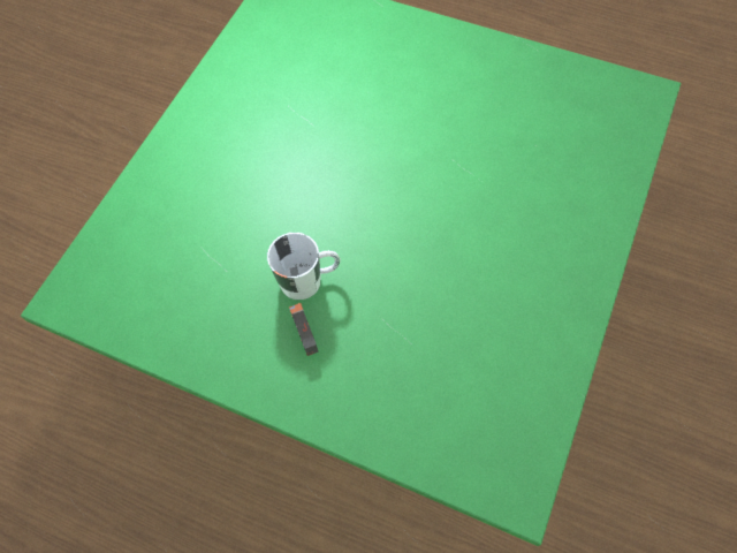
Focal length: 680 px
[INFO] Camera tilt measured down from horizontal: 63°
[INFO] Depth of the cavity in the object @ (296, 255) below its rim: 9.9 cm
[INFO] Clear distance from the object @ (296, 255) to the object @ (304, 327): 1.9 cm
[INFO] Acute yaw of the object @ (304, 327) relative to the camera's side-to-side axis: 68°
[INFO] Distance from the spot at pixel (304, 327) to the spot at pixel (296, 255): 14.6 cm
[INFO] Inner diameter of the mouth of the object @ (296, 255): 8.3 cm
